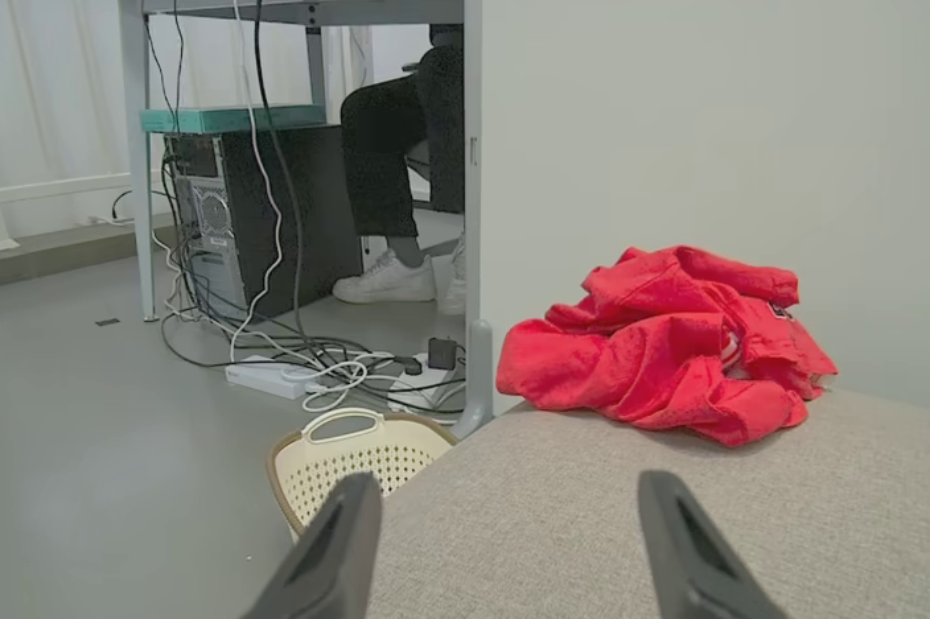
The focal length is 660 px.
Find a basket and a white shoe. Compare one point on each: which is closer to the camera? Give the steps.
Basket: at (387, 450), depth ≈ 93.9 cm
White shoe: at (387, 285), depth ≈ 188.0 cm
Compare the depths: 93.9 < 188.0
Closer: basket
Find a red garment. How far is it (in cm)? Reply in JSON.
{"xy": [680, 351], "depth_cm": 43.6}
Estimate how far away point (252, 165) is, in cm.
156.9
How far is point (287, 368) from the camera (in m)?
1.431
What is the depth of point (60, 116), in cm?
207.8
